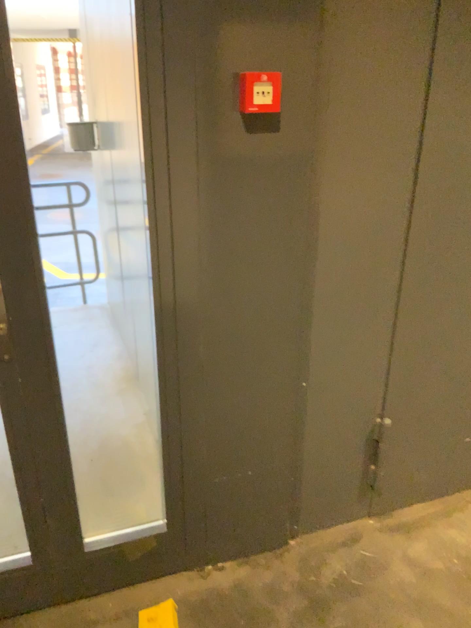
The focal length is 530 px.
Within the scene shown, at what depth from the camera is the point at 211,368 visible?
1.51 metres

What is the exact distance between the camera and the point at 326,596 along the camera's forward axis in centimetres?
170

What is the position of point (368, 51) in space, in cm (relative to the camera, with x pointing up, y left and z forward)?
(64, -34, 133)

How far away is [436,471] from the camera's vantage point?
206cm

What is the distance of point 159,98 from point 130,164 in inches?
94.5

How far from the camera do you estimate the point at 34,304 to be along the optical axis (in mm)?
1297

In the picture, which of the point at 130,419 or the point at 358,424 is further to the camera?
the point at 130,419

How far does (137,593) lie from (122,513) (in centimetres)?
37

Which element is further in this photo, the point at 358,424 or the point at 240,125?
the point at 358,424

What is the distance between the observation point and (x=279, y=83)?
1260 millimetres

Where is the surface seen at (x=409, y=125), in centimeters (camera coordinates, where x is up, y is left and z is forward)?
(50, -48, 145)

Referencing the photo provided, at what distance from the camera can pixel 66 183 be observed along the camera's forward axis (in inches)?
135

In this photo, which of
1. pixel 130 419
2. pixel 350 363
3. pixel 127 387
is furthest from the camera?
pixel 127 387

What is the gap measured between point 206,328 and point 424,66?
0.91 meters

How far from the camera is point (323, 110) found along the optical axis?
1349 mm

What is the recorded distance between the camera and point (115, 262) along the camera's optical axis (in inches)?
144

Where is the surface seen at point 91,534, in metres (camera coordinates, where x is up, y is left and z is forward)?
(-0.83, 0.52, 1.92)

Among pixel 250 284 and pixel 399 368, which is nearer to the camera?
pixel 250 284

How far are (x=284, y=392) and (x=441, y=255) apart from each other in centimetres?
65

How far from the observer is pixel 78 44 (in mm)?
3148

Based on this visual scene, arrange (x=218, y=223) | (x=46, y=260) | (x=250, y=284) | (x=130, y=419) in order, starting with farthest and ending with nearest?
(x=46, y=260) > (x=130, y=419) > (x=250, y=284) > (x=218, y=223)

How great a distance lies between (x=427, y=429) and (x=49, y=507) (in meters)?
1.32

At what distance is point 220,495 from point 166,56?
129cm
